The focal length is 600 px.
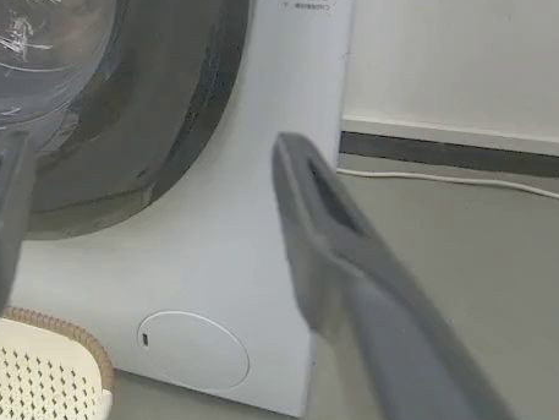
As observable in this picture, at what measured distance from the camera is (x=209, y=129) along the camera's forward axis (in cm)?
39.7

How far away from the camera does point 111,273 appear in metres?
0.570

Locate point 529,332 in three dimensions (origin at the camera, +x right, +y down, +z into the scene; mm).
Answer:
(284, 138, 808)

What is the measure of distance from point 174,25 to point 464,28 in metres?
0.676

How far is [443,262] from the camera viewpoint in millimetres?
894

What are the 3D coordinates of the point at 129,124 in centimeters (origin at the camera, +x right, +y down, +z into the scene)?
(-10.4, -5.9, 40.8)

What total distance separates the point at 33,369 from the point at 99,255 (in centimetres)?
13.5

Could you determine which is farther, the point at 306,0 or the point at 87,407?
the point at 87,407

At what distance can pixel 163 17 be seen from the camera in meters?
0.357

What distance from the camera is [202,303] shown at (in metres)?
0.570

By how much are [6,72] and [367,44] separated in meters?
0.616

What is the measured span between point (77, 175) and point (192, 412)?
1.094ft

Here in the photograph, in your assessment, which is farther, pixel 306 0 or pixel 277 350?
pixel 277 350

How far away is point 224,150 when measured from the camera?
46.4 centimetres

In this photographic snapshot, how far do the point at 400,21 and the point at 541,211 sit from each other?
34.9cm

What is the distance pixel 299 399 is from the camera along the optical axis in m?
0.631

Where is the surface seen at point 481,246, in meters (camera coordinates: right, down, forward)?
(0.271, 0.046, 0.925)

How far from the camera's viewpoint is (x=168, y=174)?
42.3 cm

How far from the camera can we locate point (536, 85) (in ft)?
3.171

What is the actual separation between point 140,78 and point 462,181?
0.753 m
